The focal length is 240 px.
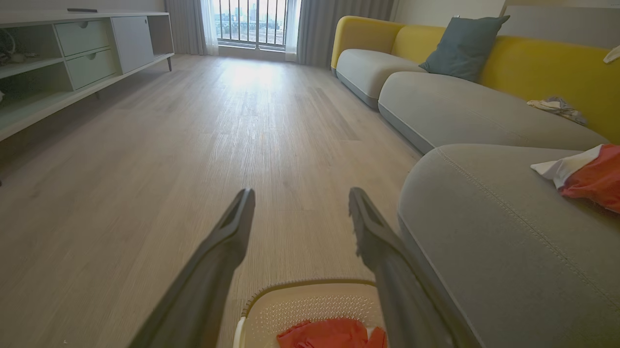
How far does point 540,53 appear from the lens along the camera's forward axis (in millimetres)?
1170

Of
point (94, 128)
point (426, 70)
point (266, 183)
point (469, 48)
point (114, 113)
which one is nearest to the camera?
point (266, 183)

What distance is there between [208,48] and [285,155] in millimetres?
2542

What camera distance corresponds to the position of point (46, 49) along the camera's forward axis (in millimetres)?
900

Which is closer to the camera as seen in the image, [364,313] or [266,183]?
[364,313]

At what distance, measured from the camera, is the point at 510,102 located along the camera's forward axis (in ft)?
3.44

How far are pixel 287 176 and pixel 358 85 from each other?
1.34 metres

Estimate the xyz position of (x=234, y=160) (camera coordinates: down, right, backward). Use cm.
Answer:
(-6.0, -33.7, -106.9)

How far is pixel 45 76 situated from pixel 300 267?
4.418 ft

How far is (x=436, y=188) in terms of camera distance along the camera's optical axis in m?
0.58

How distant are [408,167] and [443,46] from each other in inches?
42.77

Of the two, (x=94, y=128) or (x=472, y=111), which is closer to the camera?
(x=472, y=111)

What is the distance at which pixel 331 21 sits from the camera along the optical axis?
3001 mm

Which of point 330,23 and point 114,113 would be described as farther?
point 330,23

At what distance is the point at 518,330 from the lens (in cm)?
37.3

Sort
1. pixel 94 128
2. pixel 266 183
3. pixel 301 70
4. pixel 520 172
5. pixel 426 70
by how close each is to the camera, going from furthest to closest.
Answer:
pixel 301 70 → pixel 426 70 → pixel 94 128 → pixel 266 183 → pixel 520 172

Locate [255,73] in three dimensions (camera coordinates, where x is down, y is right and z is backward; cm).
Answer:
(-104.2, -56.3, -244.5)

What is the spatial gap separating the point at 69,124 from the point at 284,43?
2.65 m

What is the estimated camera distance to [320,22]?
9.789 ft

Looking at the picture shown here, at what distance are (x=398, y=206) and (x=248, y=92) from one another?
159.8 cm

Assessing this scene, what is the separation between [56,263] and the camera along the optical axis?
58.7 centimetres

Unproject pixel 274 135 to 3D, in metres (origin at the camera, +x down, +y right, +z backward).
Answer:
(-0.216, -0.201, -1.326)

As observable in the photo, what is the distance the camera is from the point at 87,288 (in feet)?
1.81
